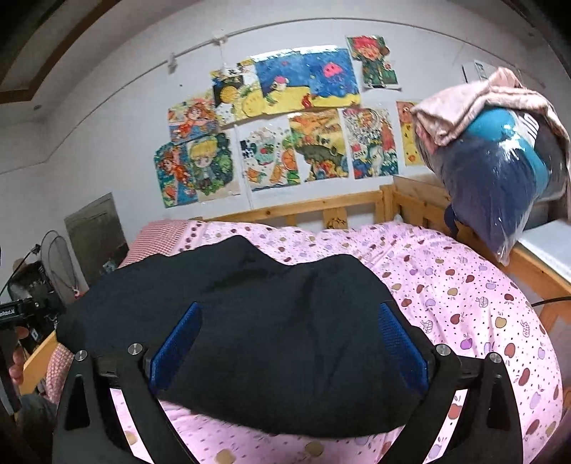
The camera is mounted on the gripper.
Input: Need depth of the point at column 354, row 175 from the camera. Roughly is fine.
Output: 105 centimeters.
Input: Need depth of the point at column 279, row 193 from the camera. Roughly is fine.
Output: 111 centimeters.
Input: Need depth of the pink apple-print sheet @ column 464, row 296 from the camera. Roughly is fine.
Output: 24 centimeters.
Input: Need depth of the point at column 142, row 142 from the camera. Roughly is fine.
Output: 102 centimeters.
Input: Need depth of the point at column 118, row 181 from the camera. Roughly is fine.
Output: 112 centimeters.
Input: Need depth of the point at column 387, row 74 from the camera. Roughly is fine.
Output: 82 centimeters.
